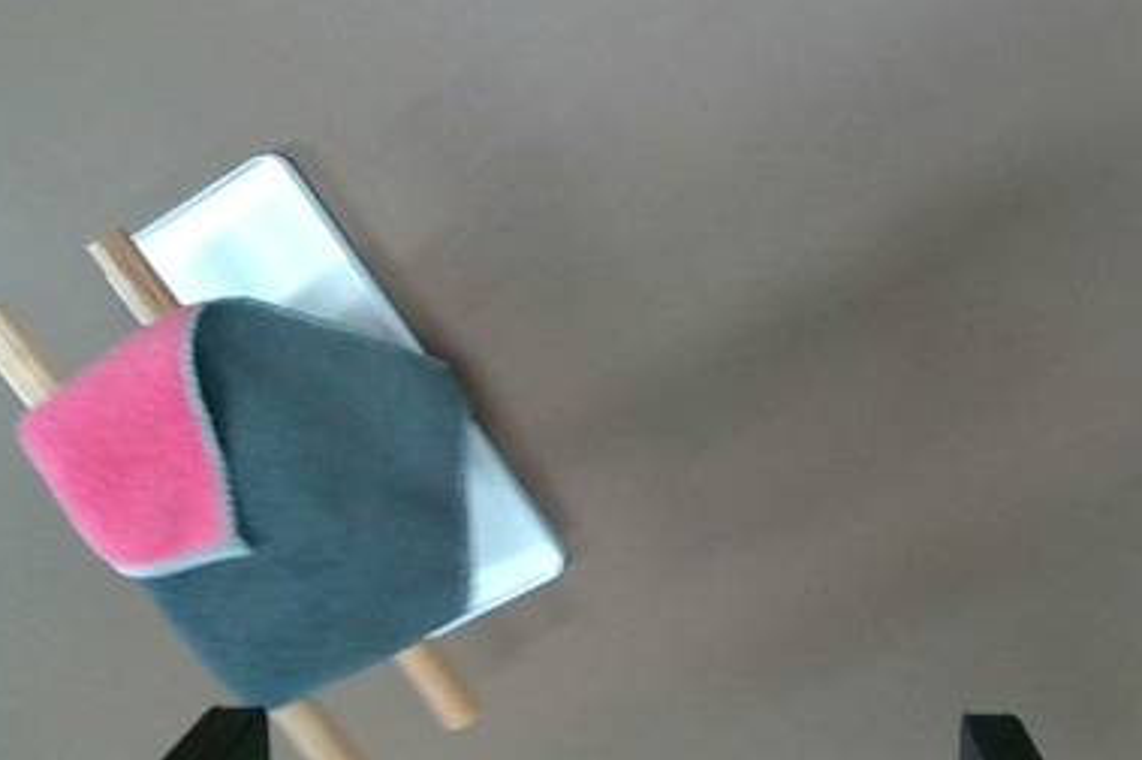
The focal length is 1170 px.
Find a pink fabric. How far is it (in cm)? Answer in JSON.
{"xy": [119, 444], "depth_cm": 41.1}
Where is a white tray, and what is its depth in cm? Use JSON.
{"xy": [257, 236], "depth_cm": 52.7}
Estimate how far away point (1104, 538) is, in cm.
54.3
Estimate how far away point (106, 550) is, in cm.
42.4
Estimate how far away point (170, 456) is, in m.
0.415
